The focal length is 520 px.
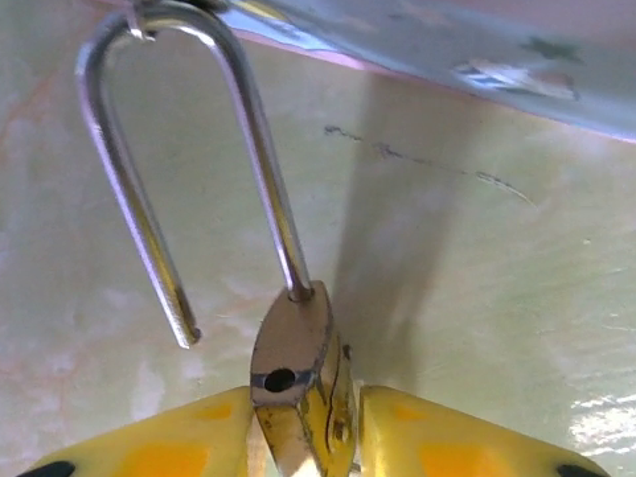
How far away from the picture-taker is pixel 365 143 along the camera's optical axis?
10.5 centimetres

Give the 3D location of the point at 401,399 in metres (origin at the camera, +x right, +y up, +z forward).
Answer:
(0.013, -0.026, 0.084)

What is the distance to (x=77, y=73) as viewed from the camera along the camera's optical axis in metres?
0.12

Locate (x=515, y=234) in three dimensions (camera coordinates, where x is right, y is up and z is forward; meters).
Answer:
(0.038, 0.001, 0.101)

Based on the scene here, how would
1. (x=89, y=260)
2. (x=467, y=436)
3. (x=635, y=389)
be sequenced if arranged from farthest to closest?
1. (x=89, y=260)
2. (x=635, y=389)
3. (x=467, y=436)

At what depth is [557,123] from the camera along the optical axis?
0.10 metres

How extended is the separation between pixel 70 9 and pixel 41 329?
0.253ft

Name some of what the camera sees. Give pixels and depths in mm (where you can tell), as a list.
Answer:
- shackle [263, 165]
- padlock [292, 357]: 87 mm

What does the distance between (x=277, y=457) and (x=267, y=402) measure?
13 millimetres

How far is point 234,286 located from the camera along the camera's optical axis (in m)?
0.12

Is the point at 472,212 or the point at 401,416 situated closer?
the point at 401,416

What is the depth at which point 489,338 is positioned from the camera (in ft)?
0.34

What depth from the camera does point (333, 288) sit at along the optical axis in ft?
0.36

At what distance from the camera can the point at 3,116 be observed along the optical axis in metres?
0.12

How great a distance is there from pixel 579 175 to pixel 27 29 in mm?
126

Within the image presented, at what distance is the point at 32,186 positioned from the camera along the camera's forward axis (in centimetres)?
12.3

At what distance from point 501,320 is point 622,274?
0.91 inches
